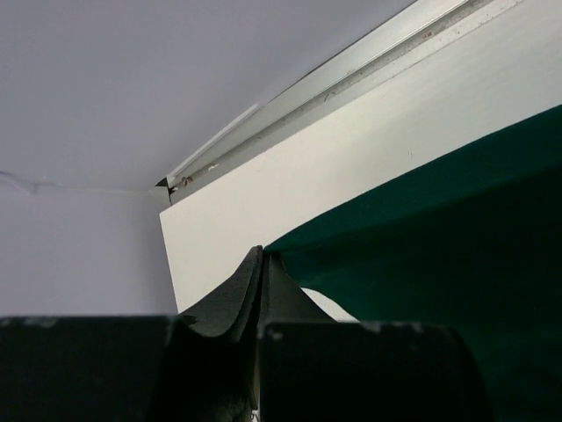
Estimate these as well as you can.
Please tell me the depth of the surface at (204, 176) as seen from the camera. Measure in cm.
38.8 cm
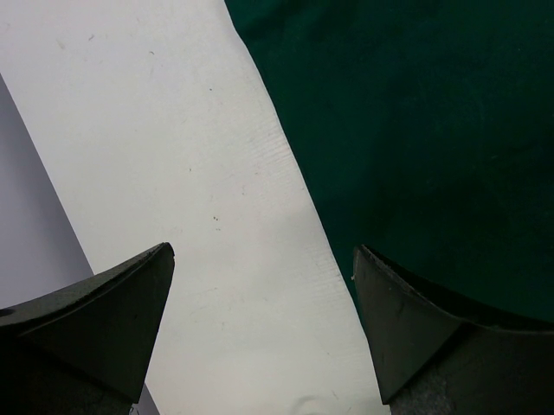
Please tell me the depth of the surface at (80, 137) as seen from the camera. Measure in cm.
35.8 cm
